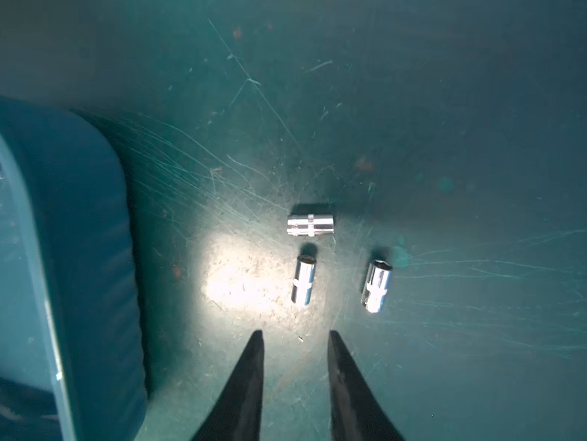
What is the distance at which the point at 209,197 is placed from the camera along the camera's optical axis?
0.15 meters

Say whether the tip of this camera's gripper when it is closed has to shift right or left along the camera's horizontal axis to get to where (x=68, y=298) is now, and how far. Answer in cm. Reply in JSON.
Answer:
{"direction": "left", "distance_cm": 9.5}

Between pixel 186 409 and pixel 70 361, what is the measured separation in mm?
112

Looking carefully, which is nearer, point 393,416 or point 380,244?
point 380,244

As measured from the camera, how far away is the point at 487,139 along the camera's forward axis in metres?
0.13

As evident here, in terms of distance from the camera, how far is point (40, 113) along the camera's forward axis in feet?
0.34

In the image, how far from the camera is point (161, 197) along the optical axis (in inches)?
6.00

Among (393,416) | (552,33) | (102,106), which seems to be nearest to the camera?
(552,33)

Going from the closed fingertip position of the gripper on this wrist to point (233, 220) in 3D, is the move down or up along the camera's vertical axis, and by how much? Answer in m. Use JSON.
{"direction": "up", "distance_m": 0.048}

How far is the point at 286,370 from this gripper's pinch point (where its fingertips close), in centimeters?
9.1

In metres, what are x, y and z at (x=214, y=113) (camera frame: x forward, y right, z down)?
(0.139, -0.045, -0.057)

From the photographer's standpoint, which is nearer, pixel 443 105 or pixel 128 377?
pixel 443 105

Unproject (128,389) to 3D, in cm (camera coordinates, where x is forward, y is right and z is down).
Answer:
(15.4, -10.3, 9.7)

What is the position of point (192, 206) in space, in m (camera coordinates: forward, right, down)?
(0.152, -0.063, -0.008)

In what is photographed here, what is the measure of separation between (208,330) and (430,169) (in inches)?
6.65

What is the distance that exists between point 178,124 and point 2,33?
0.11 meters

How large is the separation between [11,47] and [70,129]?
0.272ft

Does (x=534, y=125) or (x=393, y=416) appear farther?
(x=393, y=416)

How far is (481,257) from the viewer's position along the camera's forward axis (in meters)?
0.14

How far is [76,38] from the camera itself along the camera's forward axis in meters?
0.14

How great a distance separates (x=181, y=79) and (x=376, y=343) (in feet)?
0.62

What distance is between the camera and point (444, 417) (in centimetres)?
17.0

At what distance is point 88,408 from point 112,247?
72mm

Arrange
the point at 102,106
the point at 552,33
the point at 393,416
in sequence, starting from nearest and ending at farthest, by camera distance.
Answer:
the point at 552,33
the point at 102,106
the point at 393,416

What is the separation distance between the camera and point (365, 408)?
63mm

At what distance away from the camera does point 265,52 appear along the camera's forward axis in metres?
0.13

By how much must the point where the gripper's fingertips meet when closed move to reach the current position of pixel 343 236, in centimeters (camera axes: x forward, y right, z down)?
(5.2, 3.1, -3.9)
